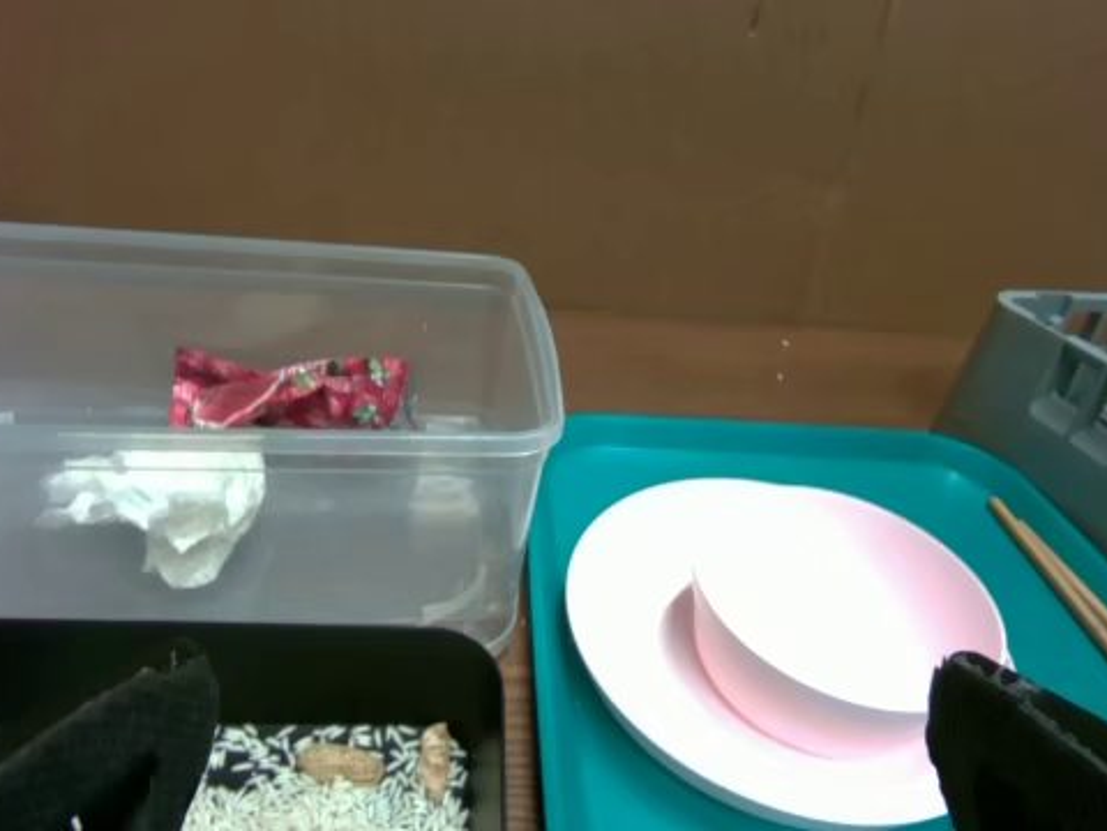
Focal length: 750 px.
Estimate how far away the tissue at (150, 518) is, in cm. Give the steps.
Physical size ≈ 6.5 cm
Edges: (40, 516), (252, 521)
Size in pixels = √((252 - 40)² + (521 - 516)²) = 212 px
Distance = focal length × physical size / size in pixels = 750 × 6.5 / 212 = 23.0 cm
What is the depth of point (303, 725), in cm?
26.5
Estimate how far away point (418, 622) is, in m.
0.299
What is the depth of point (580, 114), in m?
0.548
